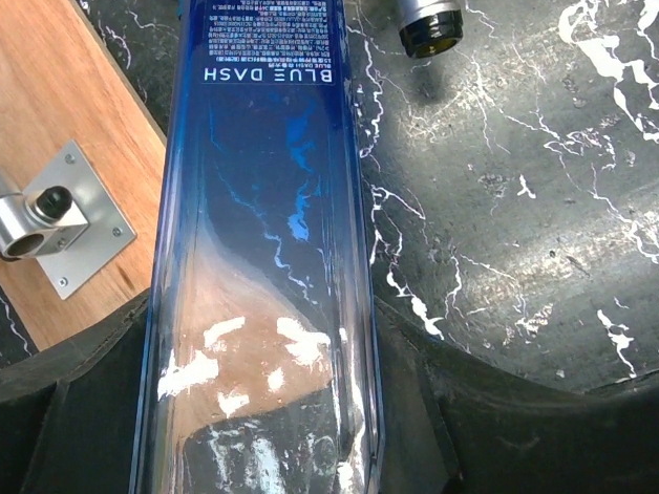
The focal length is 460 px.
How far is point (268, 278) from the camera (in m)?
0.119
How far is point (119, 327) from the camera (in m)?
0.107
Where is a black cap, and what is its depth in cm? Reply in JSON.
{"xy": [432, 35], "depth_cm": 21.0}
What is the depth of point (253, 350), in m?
0.112
